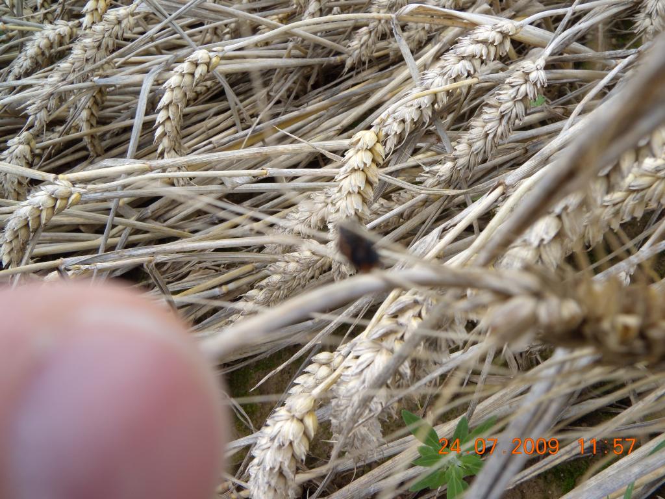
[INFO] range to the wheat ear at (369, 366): 27 cm
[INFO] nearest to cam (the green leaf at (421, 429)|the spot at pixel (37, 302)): the spot at pixel (37, 302)
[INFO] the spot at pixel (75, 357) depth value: 17 cm
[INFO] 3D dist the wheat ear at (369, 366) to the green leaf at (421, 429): 6 cm
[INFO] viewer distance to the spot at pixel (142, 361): 17 cm
